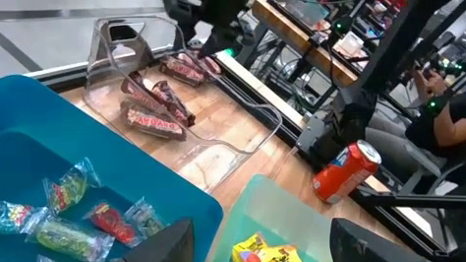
Hooking the blue bin at (6, 135) and towing it leftward across the picture would take it which way, toward the centre or away from the centre?
away from the centre
Suppose another picture is butted against this photo's right edge. Is the brown Payday candy bar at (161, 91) nearer that shared border than the opposite edge?
no
If something struck the blue bin at (6, 135) on its left as seen in the photo, would the blue bin at (6, 135) move toward the edge or the middle of the frame?
the middle
Would the brown Payday candy bar survive a crop that discards everything to the right of the gripper?
yes
